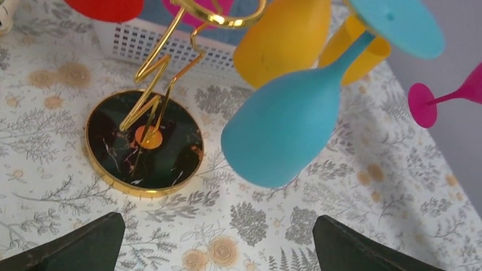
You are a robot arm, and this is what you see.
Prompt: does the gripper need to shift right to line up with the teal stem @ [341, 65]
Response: Yep.

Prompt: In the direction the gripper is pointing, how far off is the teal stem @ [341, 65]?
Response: ~12 centimetres.

